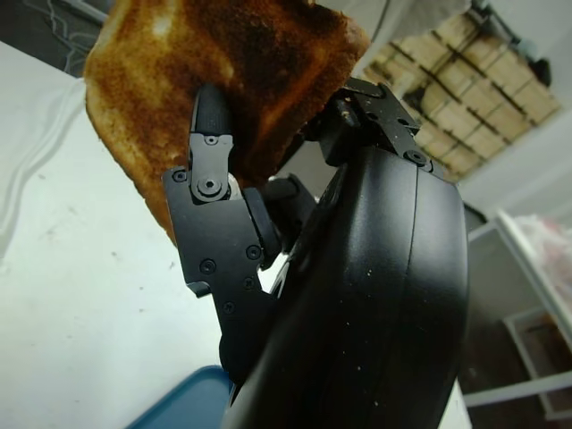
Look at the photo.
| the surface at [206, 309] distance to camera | 1.0 feet |
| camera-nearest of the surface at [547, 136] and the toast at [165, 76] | The toast at [165, 76] |
